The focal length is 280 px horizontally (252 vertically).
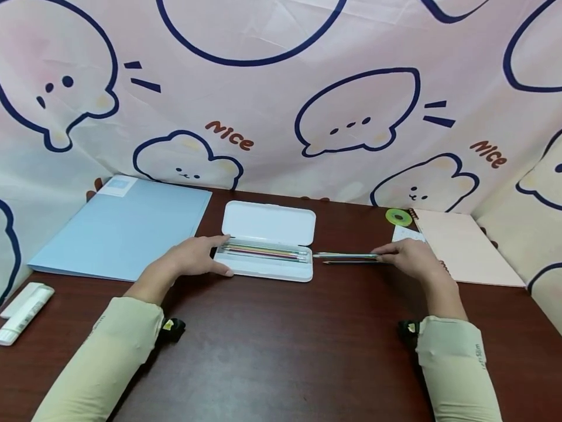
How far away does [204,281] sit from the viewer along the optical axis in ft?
1.76

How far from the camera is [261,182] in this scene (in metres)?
0.74

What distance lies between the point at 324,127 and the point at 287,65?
17.8 centimetres

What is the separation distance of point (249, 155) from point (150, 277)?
1.161 feet

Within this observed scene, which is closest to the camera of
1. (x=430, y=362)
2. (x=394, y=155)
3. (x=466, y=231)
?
(x=430, y=362)

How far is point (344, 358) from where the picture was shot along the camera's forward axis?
449mm

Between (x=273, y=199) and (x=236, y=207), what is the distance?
0.600ft

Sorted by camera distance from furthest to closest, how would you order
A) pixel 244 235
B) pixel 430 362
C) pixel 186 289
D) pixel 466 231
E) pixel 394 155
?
pixel 466 231 → pixel 394 155 → pixel 244 235 → pixel 186 289 → pixel 430 362

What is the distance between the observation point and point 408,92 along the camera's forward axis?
59.1 centimetres

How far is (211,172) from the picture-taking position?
2.236ft

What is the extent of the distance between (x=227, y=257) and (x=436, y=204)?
59.4 cm

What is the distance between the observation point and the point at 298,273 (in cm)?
56.1

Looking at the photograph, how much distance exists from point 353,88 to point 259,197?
0.38 m

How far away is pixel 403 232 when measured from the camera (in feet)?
2.38

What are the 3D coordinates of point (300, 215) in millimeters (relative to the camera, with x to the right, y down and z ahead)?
(44, 11, 625)

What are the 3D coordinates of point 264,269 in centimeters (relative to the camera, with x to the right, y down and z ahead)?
(-3.3, 13.0, 55.6)

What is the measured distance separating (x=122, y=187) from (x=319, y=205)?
506 millimetres

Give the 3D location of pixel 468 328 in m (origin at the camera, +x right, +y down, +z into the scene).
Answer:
(0.272, 0.190, 0.409)

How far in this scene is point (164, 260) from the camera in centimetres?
44.1

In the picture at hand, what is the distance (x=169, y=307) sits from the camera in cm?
48.5

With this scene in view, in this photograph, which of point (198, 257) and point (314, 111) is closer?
point (198, 257)

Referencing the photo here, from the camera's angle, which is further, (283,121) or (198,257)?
(283,121)
